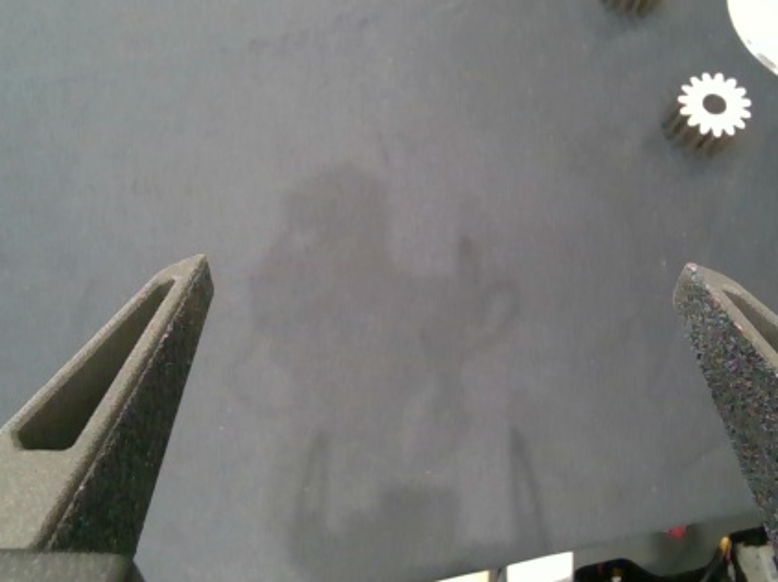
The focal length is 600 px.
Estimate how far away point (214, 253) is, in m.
0.357
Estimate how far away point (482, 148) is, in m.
0.373
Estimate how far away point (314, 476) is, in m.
0.324
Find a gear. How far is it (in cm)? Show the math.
Location: (712, 109)
Edge pixels: (691, 146), (730, 77)
Size in pixels = √((730 − 691)² + (146 − 77)²) = 79 px
Real size ≈ 4.6 cm
Depth = focal length × real size / size in pixels = 600 × 4.6 / 79 = 34.9 cm
